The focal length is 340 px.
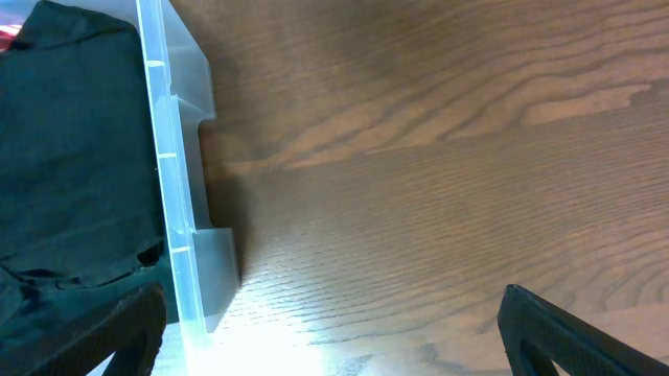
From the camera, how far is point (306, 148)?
1.034 ft

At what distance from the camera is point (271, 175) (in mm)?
315

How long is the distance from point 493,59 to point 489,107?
45 millimetres

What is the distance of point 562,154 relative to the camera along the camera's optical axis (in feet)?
1.01

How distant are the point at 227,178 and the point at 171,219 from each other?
136 mm

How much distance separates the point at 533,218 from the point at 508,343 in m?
0.26

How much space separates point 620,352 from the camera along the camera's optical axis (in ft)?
0.20

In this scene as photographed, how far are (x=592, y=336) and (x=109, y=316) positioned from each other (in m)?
0.10

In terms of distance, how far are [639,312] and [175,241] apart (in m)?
0.39

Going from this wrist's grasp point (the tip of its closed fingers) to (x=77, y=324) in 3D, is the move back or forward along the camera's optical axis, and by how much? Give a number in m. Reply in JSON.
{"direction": "back", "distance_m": 0.027}

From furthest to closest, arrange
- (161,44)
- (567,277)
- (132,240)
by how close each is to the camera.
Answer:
(567,277), (132,240), (161,44)

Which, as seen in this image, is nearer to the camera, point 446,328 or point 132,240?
point 132,240

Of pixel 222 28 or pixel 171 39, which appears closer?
pixel 171 39

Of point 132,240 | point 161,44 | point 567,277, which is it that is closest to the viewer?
point 161,44

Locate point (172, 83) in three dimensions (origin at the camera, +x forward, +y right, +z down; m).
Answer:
(0.196, -0.092, -0.060)

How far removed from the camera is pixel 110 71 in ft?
0.81

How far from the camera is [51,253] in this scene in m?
0.23

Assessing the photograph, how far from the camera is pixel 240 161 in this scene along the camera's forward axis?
1.037ft

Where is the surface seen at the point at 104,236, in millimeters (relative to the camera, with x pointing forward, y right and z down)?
(236, -159, 35)

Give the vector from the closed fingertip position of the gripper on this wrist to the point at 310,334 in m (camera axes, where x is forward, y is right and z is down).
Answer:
(0.216, -0.019, 0.102)

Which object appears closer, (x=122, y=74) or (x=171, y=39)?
(x=171, y=39)

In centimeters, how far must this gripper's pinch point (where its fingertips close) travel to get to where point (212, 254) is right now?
16.3

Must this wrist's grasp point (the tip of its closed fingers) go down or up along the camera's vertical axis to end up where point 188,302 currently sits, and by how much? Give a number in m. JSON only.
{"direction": "down", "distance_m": 0.027}

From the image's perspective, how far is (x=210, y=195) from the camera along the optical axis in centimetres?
31.6

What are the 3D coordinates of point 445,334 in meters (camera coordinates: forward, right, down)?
(0.308, 0.104, 0.135)

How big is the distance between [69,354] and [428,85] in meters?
0.31

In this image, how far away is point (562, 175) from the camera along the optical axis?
30.8cm
